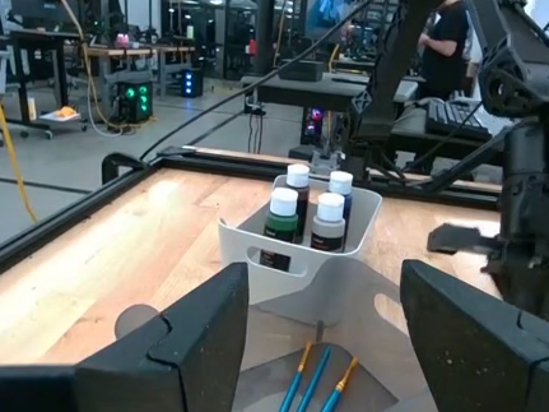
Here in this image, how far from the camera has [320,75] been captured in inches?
47.09

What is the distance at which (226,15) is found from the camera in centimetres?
479.4

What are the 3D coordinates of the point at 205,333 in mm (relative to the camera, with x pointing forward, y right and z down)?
(70, -11, 21)

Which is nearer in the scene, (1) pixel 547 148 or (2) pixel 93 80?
(1) pixel 547 148

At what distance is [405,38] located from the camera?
61.1cm

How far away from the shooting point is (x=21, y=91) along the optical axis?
360.8 centimetres

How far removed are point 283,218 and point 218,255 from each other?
116 millimetres

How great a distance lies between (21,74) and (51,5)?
670 mm

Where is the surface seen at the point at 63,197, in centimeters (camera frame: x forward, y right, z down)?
(264.0, -134.2, -5.7)

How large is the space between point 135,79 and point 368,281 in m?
4.572

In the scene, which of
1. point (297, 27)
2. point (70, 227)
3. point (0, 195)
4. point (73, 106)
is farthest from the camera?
point (73, 106)

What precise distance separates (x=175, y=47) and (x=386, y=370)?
5015 mm

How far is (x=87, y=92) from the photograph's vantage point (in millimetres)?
4538

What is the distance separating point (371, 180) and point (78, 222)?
0.507 m

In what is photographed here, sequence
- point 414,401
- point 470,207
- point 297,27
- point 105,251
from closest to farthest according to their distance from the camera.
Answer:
point 414,401 → point 105,251 → point 470,207 → point 297,27

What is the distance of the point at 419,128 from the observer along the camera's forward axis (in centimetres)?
104.7

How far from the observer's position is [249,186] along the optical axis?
29.02 inches

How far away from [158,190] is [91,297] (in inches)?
11.74

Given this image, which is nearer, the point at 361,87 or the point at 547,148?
the point at 547,148

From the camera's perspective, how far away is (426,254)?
0.548 m

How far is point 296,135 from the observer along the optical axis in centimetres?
345.4

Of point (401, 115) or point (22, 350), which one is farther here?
point (401, 115)

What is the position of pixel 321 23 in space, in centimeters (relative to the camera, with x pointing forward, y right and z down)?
(110.5, 12.8, -49.3)
